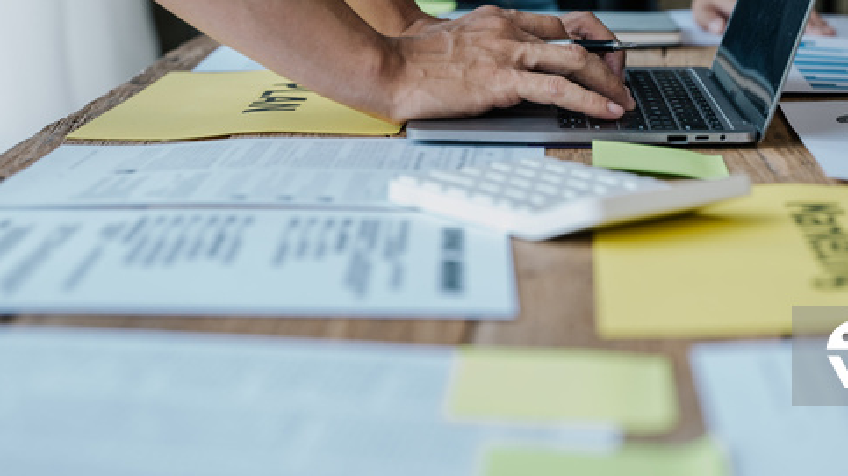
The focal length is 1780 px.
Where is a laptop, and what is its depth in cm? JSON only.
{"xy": [748, 27], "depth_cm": 108.4}
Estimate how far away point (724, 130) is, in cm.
97.2
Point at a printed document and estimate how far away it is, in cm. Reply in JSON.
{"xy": [232, 174], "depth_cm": 88.8}
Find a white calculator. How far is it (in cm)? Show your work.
Pixel: (553, 197)
Edge pixels: (388, 194), (743, 194)
Span in the image = 743 − 388 = 355 px
Real span ≈ 16.1 cm
Depth = focal length × real span ÷ span in the image = 1780 × 16.1 ÷ 355 = 80.7 cm
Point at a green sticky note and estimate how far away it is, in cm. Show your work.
Pixel: (564, 387)
Edge pixels: (452, 382), (675, 394)
Span in the image = √((675 − 452)² + (394 − 382)²) = 223 px
Real span ≈ 8.2 cm
Depth = focal length × real span ÷ span in the image = 1780 × 8.2 ÷ 223 = 65.5 cm
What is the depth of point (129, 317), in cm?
70.9
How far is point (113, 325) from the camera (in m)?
0.70
